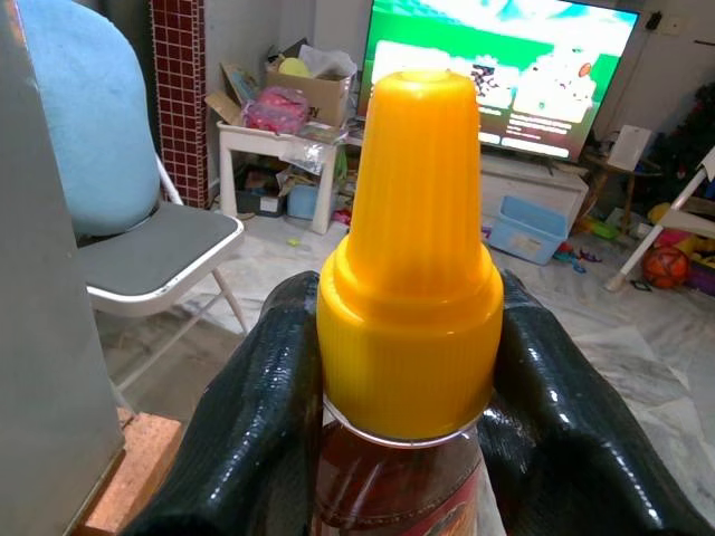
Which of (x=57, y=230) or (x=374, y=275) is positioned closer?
(x=374, y=275)

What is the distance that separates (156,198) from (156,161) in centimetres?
8.6

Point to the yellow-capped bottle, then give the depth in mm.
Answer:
(407, 257), 60 mm

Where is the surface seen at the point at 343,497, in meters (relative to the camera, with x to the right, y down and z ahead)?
(-0.002, 0.043, 0.082)

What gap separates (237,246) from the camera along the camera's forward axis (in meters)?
1.042

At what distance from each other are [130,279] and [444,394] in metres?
0.892

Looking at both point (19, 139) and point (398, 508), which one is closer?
point (398, 508)

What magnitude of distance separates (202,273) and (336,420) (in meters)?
0.906

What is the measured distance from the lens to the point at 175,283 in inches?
33.63

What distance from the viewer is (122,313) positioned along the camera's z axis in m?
0.813

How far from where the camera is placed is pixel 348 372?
0.223ft

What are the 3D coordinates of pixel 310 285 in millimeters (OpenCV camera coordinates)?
(-9, 4, 84)

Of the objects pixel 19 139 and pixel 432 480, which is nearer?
pixel 432 480

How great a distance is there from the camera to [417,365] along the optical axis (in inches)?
2.52

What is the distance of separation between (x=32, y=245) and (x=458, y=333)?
0.562 m

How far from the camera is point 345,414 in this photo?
73mm

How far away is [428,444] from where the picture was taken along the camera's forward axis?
0.243 ft

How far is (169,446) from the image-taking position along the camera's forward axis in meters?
0.814
